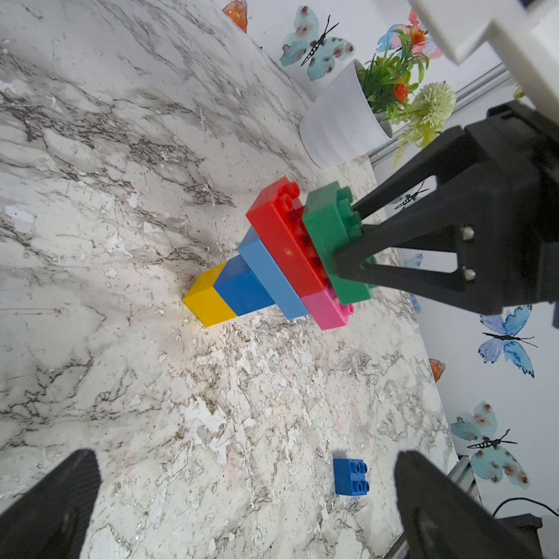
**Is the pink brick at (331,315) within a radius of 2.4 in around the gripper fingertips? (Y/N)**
N

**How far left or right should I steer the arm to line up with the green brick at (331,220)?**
1.7 in to the right, more or less.

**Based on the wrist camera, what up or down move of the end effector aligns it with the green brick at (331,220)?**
Around 1.7 in up, I think.

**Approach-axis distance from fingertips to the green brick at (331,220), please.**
3.6 in.

